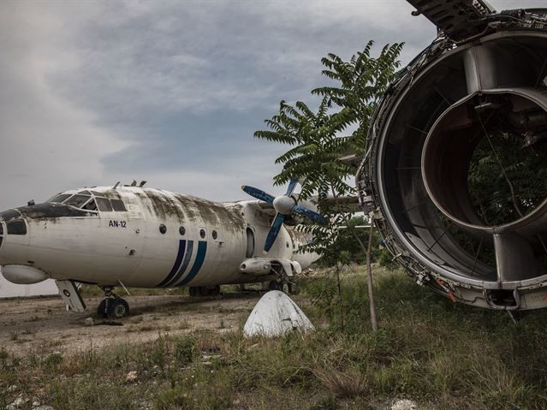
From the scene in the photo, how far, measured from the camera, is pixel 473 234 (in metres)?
5.25

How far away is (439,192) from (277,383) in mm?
3199

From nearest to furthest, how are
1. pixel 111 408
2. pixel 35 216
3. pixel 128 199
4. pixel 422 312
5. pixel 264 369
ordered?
pixel 111 408, pixel 264 369, pixel 422 312, pixel 35 216, pixel 128 199

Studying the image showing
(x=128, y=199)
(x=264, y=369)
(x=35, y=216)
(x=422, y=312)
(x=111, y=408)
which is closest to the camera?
(x=111, y=408)

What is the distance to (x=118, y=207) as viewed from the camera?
12116 millimetres

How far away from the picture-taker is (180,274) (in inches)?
545

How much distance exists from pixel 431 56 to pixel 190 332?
21.7 ft

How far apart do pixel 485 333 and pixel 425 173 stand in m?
2.35

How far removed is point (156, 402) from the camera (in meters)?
4.02

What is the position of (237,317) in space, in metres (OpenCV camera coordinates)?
(-0.94, 2.96, 10.89)

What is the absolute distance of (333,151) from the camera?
731 centimetres

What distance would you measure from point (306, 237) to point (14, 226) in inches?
631

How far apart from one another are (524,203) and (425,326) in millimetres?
3063

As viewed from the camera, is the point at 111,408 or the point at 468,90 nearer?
the point at 111,408

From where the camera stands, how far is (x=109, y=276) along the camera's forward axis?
467 inches

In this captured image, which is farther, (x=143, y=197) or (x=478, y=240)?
(x=143, y=197)

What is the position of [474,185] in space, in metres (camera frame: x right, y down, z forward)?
(3.80, -0.37, 7.84)

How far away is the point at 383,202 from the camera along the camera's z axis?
18.2 ft

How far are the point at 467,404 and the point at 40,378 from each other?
5.02 m

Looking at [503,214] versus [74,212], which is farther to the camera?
[74,212]

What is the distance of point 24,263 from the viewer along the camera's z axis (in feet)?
33.5

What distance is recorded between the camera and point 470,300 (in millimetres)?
4427

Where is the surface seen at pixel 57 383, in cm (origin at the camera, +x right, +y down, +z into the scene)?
(-248, 204, 478)
